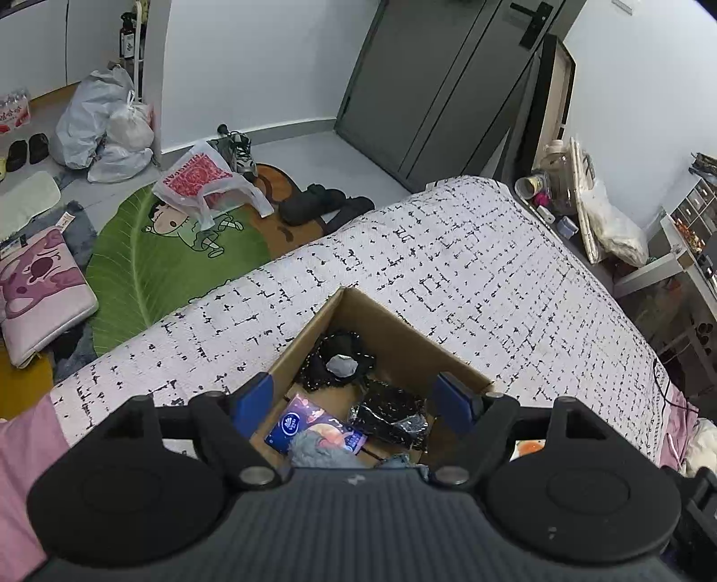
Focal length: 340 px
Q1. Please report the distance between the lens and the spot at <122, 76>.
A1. about 787 mm

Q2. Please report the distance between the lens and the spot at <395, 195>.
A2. about 1374 mm

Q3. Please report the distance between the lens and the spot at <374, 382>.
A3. about 301 mm

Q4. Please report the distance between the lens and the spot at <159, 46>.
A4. about 682 mm

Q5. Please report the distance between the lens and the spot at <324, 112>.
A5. about 1421 mm

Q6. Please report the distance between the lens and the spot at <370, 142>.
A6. about 1459 mm

